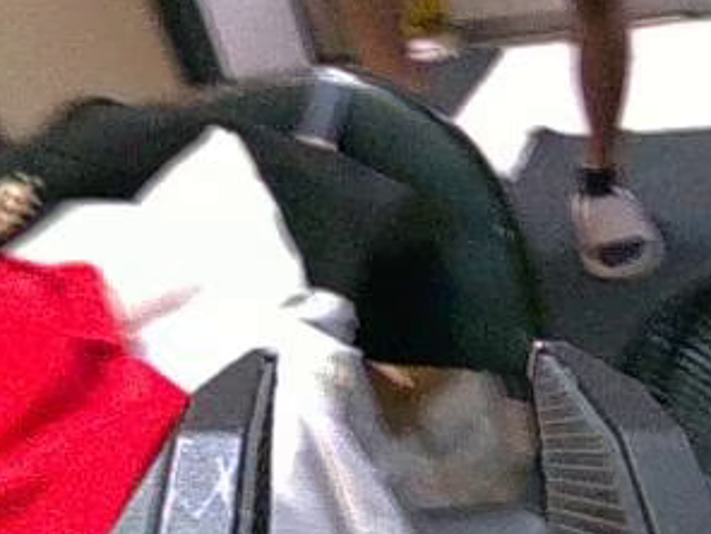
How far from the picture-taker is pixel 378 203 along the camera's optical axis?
44.4 centimetres

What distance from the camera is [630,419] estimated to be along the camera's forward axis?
0.091 m

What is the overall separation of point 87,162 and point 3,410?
189 millimetres

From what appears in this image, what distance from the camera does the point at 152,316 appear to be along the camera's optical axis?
439 millimetres

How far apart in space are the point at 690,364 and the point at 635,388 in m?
0.456

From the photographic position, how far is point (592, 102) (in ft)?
4.502

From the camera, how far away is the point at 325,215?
441mm

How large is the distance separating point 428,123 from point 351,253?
100 mm

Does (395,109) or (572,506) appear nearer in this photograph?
(572,506)

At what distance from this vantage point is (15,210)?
0.484 meters

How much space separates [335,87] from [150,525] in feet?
1.472

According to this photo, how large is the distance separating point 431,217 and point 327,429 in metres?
0.139

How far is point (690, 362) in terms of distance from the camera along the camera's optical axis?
52.7 cm

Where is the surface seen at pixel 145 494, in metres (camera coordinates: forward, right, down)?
(0.081, -0.018, 0.019)

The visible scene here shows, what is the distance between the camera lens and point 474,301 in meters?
0.503

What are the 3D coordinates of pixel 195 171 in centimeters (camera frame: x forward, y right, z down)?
(46.2, -7.8, -4.6)

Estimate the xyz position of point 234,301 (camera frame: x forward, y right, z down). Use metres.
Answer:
(0.431, -0.055, 0.015)

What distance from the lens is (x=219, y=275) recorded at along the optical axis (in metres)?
0.436
